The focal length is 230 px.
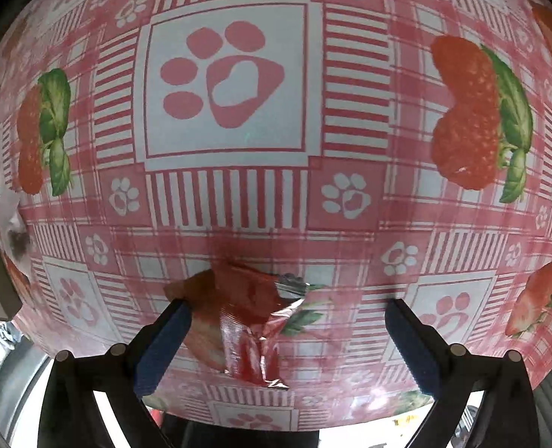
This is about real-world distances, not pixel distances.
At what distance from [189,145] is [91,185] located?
5.5 centimetres

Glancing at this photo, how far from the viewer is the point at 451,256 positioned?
88 mm

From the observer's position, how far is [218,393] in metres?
0.142

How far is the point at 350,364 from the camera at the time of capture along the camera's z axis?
0.120 meters

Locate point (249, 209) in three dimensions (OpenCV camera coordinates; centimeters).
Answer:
(-1.0, -0.5, 8.4)

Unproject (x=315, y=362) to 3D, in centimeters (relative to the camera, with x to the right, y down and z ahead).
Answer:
(2.2, 8.2, 11.9)

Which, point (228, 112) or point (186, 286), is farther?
point (186, 286)

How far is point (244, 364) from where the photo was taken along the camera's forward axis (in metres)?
0.105

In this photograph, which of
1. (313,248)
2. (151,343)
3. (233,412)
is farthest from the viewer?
(233,412)

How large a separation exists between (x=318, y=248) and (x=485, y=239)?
0.091 metres

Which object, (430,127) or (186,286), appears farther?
(186,286)

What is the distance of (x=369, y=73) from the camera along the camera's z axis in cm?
6.1

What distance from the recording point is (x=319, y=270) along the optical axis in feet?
0.304

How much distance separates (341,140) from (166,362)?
0.102 meters

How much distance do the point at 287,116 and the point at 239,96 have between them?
17 mm

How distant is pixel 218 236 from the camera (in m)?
0.089

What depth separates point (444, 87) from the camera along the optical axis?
59 millimetres

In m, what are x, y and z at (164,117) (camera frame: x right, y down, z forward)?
(-0.040, -0.038, 0.070)

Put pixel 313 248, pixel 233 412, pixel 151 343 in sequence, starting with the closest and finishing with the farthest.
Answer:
1. pixel 151 343
2. pixel 313 248
3. pixel 233 412

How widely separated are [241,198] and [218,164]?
15 mm

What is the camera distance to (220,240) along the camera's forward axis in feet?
0.293

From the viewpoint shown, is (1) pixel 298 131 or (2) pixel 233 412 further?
(2) pixel 233 412

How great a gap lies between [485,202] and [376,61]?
80mm
